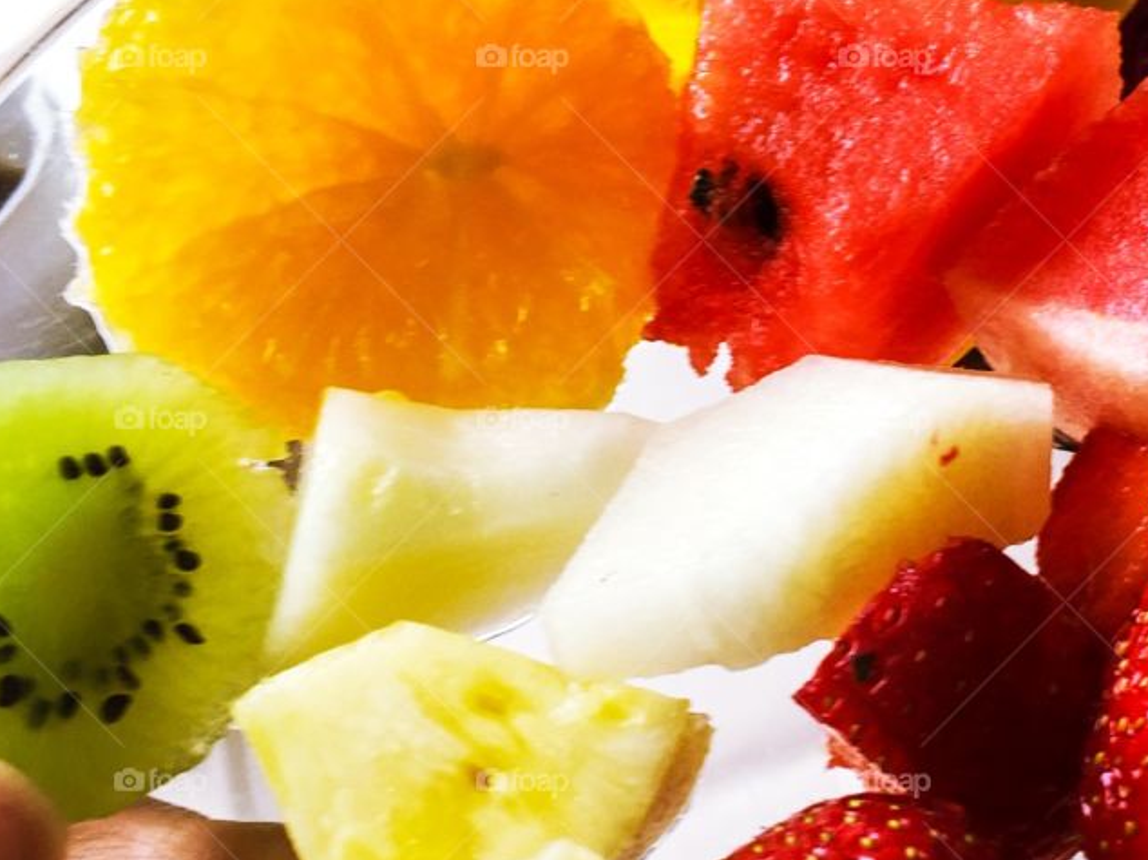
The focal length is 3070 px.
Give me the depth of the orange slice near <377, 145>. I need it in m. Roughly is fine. Approximately 0.36 meters
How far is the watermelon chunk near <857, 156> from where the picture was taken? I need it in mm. Approximately 366 millimeters
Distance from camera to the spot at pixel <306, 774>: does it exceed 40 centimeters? No
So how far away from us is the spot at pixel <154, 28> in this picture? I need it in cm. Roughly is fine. Approximately 35 centimeters
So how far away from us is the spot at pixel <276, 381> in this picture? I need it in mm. Approximately 359 millimeters
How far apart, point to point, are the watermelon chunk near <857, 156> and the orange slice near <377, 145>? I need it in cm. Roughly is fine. Approximately 6 centimeters
